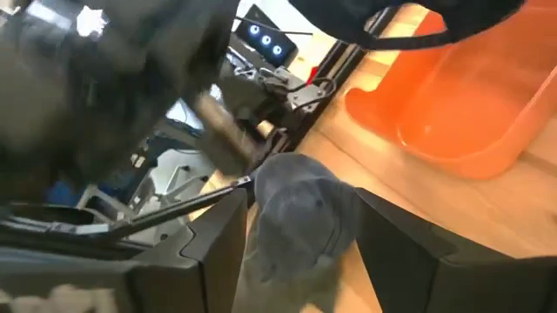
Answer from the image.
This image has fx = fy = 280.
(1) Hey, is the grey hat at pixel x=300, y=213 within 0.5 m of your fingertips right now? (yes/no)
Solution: Yes.
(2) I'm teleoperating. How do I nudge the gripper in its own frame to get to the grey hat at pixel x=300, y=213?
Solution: Right 0.020 m, down 0.148 m and forward 0.231 m.
